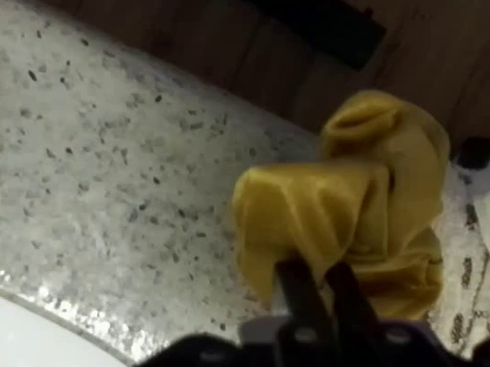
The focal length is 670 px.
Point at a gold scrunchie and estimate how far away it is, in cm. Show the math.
Pixel: (357, 204)
Edge pixels: (232, 198), (442, 208)
Span in the image = √((442 − 232)² + (208 − 198)²) = 210 px
Actual span ≈ 5.2 cm
Distance = focal length × actual span / span in the image = 670 × 5.2 / 210 = 16.6 cm
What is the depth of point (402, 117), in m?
0.167
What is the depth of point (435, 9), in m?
1.016
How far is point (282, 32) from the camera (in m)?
1.030
